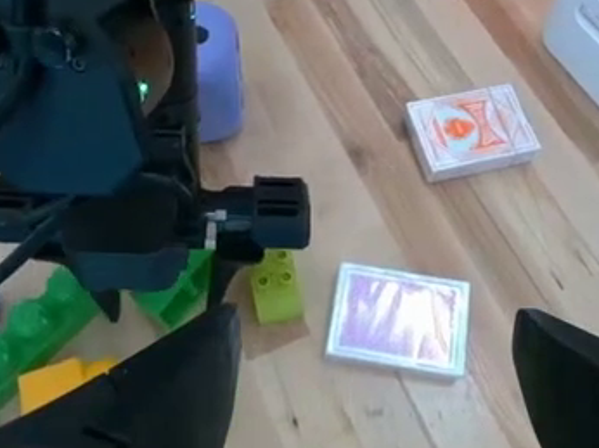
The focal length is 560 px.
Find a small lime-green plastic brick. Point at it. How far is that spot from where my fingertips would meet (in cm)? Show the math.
Where the fingertips would meet: pixel (380, 328), depth: about 10.9 cm
Small lime-green plastic brick: pixel (277, 296), depth: about 38.7 cm
Forward = object depth - fingertip depth = 38.7 - 10.9 = 27.8 cm
Right of the fingertips: about -4.3 cm
Down from the fingertips: about 2.5 cm
Straight-line distance = sqrt(forward^2 + right^2 + down^2) = sqrt(27.8^2 + (-4.3)^2 + 2.5^2) = 28.2 cm
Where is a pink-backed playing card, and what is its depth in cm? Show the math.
Location: (400, 310)
Opposite edges: (334, 309), (466, 330)
Apparent span = sqrt((466 - 334)^2 + (330 - 309)^2) = 134 px
Physical span: about 9.0 cm
Distance = focal length * physical span / apparent span = 560 * 9.0 / 134 = 37.6 cm
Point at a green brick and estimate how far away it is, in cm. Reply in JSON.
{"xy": [170, 305], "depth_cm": 38.0}
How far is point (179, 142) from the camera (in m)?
0.278
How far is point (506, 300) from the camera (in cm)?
40.7
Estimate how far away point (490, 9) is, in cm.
52.6
